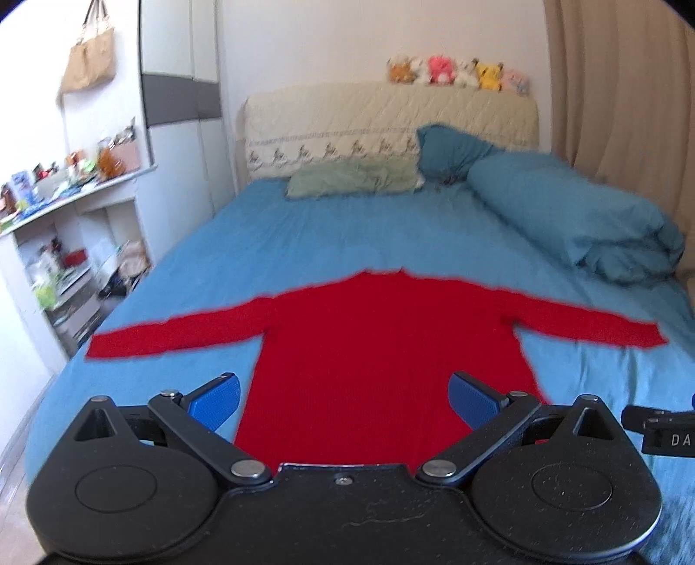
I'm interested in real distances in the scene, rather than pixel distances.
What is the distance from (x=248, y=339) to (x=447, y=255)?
549 millimetres

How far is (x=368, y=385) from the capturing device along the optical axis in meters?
0.460

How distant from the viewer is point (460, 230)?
966mm

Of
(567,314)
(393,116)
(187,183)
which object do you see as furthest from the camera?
(393,116)

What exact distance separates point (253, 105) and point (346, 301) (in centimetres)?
160.3

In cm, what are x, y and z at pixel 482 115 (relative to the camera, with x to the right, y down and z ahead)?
(79.7, -110.0, 152.8)

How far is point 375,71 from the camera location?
149.6 centimetres

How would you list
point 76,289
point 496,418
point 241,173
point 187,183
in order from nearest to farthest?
point 496,418
point 76,289
point 187,183
point 241,173

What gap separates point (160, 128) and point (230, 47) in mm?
932

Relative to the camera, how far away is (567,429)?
0.068 m

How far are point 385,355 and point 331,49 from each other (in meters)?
1.821

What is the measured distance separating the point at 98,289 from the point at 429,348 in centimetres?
133.3

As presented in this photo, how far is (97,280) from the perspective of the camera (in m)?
1.074

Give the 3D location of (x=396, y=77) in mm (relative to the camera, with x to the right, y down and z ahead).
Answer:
(293, -1302, 1505)

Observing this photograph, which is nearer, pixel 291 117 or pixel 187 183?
pixel 187 183

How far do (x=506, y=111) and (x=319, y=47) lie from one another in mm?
1162

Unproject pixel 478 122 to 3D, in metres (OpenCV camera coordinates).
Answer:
(0.773, -1.057, 1.550)

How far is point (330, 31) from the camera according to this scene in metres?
1.386

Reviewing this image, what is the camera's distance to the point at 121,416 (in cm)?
7.3

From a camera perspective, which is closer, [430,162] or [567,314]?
[567,314]

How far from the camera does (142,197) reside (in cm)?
99.6

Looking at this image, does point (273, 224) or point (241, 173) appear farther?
point (241, 173)

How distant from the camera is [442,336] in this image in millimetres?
542
